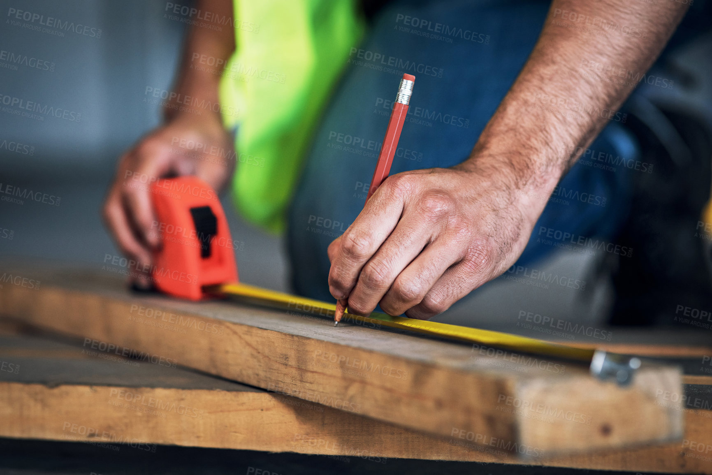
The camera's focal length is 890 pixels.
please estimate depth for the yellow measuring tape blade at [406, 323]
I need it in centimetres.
51.6 cm
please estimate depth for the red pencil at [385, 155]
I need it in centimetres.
50.9 cm
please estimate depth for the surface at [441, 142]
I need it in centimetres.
77.1 cm
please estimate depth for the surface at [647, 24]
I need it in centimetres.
54.4 cm
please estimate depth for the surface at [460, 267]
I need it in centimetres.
50.0 cm
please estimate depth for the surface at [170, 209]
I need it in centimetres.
65.3 cm
